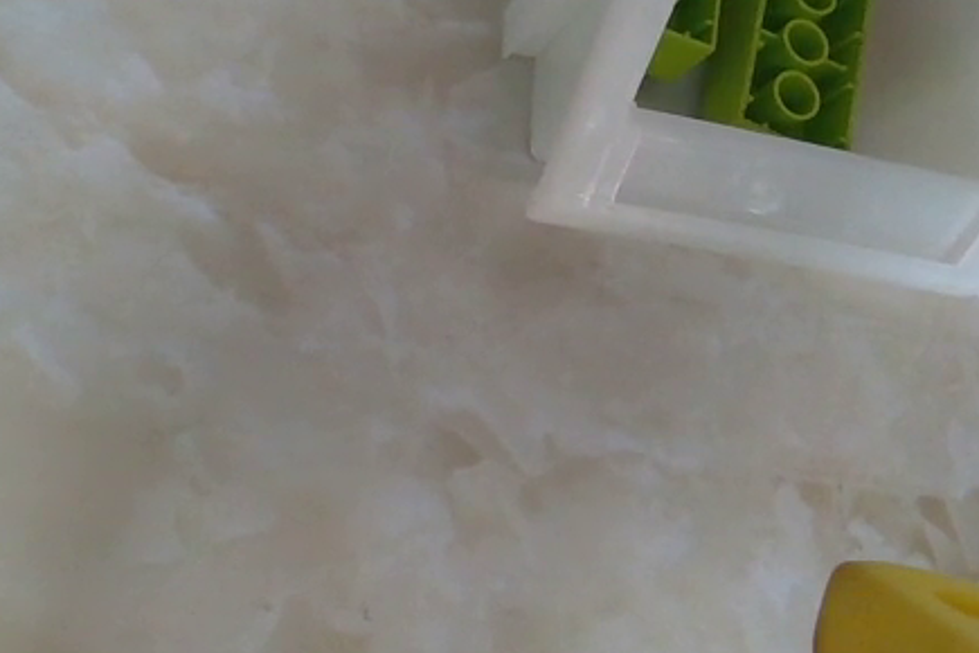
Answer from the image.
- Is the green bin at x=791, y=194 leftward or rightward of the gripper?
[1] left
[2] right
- [2] right
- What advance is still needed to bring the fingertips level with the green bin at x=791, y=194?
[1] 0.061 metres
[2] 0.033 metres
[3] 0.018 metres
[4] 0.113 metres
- [4] 0.113 metres
